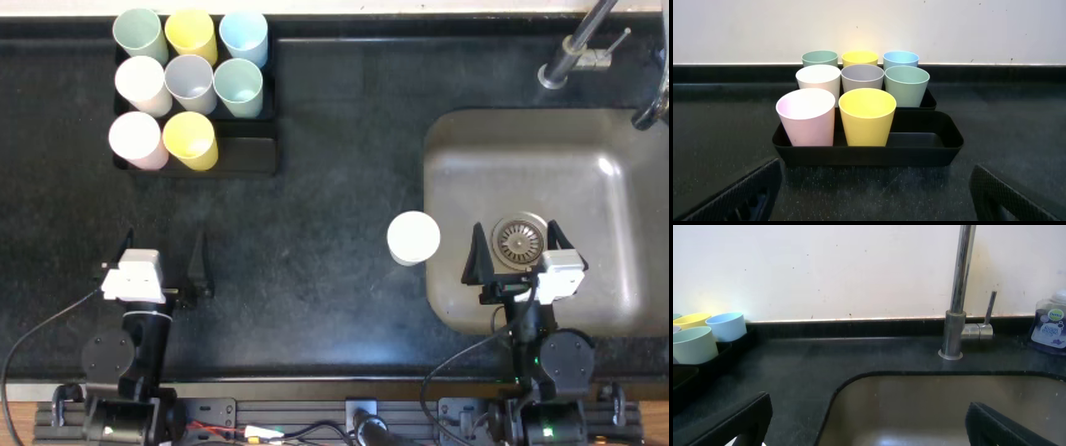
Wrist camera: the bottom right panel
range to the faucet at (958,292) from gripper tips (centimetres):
34
